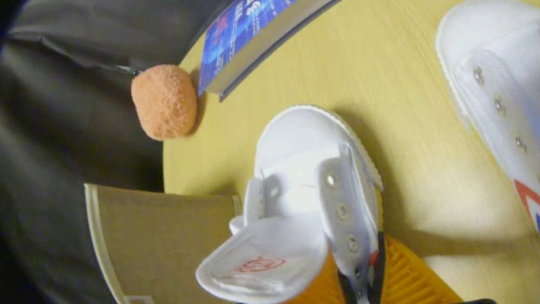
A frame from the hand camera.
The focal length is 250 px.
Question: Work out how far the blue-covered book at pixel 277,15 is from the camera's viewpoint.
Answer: 23.4 centimeters

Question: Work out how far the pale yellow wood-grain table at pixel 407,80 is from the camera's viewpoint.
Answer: 15.4 centimeters

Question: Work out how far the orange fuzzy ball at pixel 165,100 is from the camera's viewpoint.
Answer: 37.4 centimeters

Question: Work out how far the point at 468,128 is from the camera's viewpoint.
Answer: 11.9 centimeters

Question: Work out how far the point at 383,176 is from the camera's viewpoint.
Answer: 16.3 centimeters

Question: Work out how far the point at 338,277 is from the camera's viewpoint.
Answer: 9.8 centimeters

